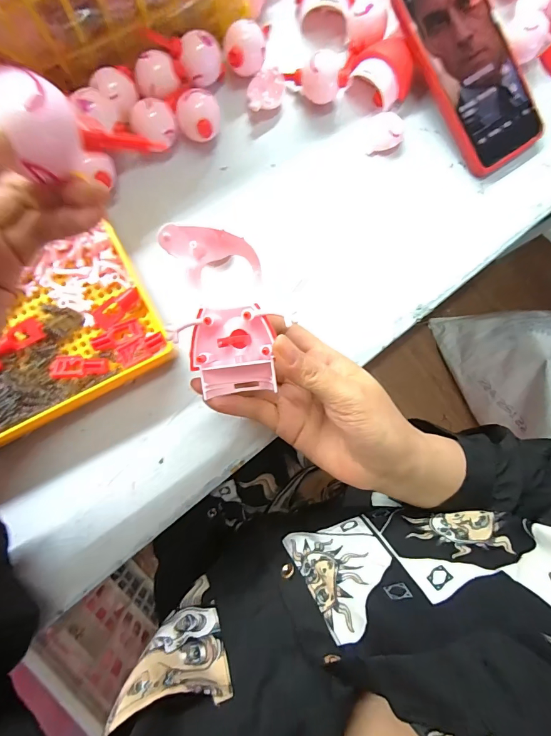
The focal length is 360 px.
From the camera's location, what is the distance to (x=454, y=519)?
25.8 cm

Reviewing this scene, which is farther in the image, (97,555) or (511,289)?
(511,289)

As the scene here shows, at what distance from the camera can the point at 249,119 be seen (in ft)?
1.028

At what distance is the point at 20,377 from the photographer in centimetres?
26.1

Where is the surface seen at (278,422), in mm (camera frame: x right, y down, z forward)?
(2, 37, 244)

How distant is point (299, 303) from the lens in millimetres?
301

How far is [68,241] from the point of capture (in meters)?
0.268

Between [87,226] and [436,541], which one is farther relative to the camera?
[436,541]

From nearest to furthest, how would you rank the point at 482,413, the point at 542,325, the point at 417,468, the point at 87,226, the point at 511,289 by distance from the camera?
the point at 87,226, the point at 417,468, the point at 542,325, the point at 482,413, the point at 511,289

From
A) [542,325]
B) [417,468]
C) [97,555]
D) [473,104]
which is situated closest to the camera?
[417,468]

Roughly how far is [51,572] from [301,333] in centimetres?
25.7

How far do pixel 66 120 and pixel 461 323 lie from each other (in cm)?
107.1

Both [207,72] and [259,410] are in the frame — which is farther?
[207,72]

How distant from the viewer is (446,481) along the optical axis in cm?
24.4

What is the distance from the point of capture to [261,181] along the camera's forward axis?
309 mm

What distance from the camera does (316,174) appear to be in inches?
12.40

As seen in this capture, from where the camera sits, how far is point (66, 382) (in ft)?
0.877

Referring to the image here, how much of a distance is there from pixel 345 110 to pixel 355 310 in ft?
0.587

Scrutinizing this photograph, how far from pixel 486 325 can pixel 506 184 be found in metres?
0.736

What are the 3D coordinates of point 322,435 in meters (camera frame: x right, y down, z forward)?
(0.031, 0.045, 0.242)

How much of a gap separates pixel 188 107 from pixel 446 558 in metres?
0.365

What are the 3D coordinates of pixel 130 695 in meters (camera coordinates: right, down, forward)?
(-0.085, 0.192, 0.211)

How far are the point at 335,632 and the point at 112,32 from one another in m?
0.447
